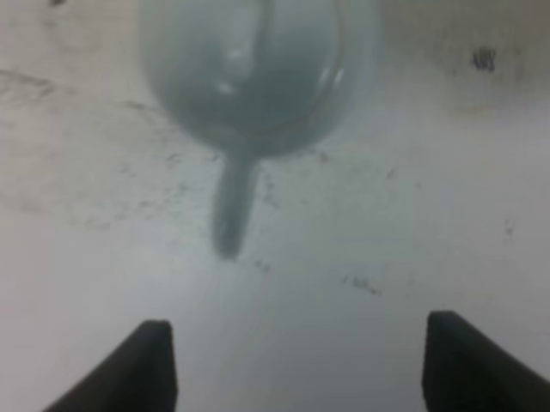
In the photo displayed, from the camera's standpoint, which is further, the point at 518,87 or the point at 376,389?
the point at 376,389

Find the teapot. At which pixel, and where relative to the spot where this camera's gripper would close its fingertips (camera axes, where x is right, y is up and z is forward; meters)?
(259,69), offset (-0.010, 0.083, 0.076)

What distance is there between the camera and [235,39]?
19.4cm

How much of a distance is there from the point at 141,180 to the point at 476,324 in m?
0.153

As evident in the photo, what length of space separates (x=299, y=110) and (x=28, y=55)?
10.8 cm

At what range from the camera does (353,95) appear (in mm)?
198

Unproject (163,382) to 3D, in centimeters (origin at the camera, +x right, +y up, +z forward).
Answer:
(-2.6, -4.1, 12.3)

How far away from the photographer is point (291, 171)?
20.8 cm

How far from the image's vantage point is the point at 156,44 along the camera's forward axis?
7.77 inches

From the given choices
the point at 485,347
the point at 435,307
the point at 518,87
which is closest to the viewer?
the point at 485,347

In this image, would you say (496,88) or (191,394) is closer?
(496,88)

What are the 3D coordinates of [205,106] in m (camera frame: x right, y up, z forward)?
(-0.026, 0.040, 0.202)

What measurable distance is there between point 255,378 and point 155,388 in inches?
5.11

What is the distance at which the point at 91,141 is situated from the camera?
0.212 m

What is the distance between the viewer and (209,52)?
0.196m

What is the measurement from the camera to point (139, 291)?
23.1 cm

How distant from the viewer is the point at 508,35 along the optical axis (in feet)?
0.613

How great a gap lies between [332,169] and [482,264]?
0.240 ft
